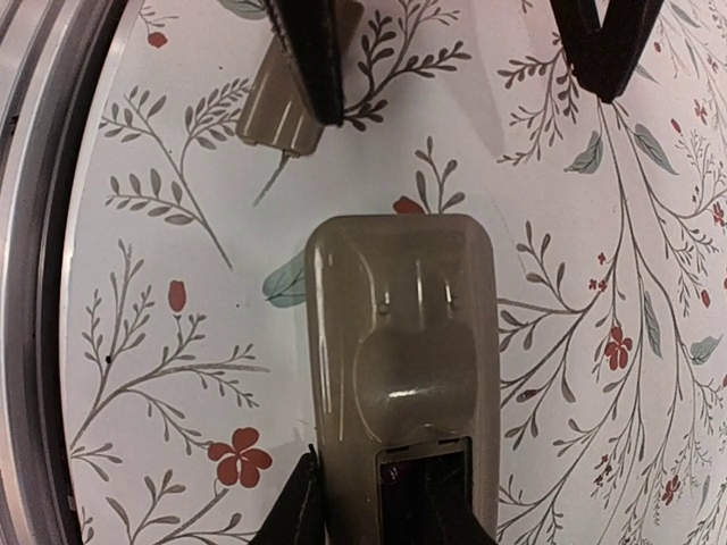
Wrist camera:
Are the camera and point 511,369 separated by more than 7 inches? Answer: no
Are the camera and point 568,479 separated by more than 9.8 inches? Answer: no
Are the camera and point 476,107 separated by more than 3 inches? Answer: yes
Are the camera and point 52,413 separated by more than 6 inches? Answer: no
